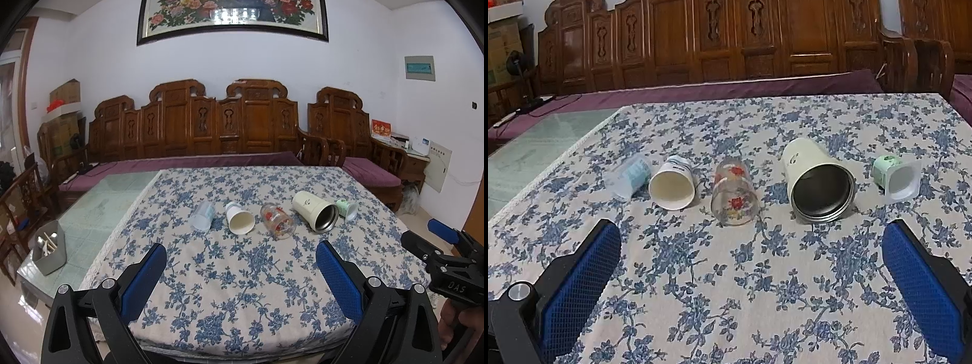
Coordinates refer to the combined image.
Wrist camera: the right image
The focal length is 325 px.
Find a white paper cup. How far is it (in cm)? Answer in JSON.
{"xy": [673, 183], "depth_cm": 48.8}
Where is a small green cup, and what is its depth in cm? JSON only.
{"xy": [897, 177], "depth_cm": 43.4}
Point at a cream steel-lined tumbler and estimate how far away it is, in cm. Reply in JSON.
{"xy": [818, 182], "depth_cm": 45.9}
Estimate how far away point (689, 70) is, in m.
1.61
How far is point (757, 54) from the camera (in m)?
1.52
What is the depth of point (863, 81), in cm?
130.1
